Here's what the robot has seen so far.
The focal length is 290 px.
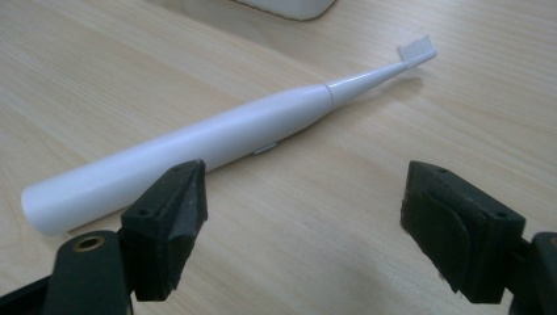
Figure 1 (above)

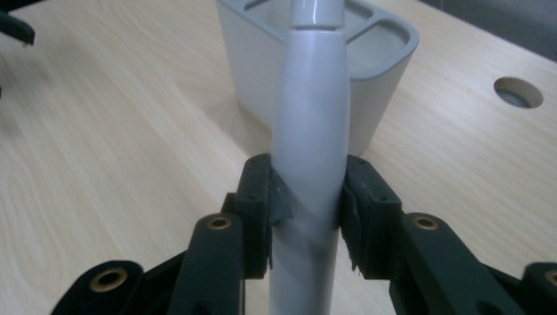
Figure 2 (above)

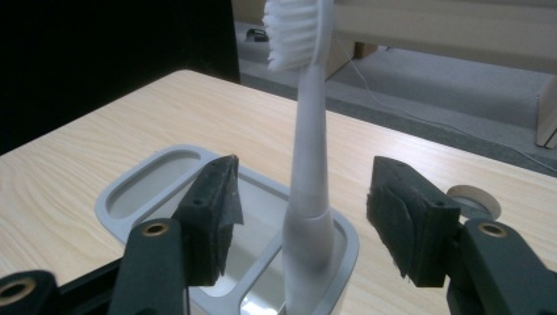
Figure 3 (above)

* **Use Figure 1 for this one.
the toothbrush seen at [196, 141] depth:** 138 mm
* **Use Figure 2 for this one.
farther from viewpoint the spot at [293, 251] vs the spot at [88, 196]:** The spot at [88, 196]
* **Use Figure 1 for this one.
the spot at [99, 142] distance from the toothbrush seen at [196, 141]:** 69 mm
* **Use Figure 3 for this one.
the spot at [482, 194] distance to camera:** 305 mm
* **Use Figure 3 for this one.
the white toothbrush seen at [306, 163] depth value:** 102 mm
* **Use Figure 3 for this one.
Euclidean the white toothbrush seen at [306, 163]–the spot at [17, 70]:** 968 mm
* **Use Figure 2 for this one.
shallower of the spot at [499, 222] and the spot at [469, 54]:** The spot at [499, 222]
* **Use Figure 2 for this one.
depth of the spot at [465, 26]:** 382 mm
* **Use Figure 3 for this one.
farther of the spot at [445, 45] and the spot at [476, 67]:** The spot at [476, 67]
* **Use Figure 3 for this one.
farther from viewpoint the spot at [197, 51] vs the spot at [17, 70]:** The spot at [197, 51]
